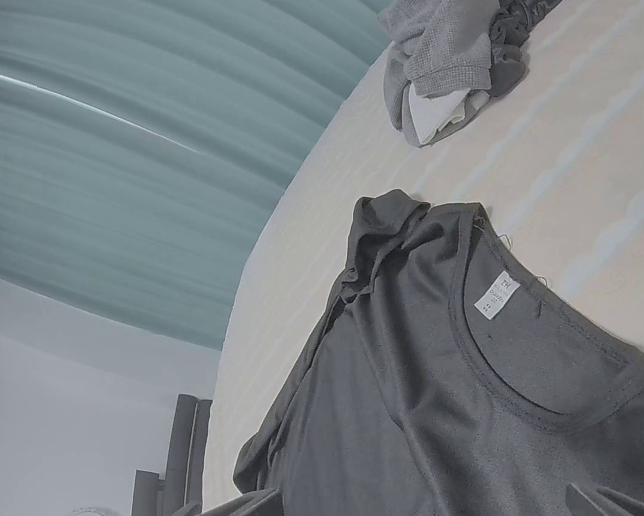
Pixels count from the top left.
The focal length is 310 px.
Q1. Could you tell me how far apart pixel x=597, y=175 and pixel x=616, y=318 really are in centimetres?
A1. 9.9

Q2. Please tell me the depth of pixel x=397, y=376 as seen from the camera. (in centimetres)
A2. 21.3

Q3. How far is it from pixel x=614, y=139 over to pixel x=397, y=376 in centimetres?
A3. 22.8

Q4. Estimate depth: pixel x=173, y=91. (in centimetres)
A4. 148.2

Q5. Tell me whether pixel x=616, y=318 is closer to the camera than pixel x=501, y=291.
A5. Yes

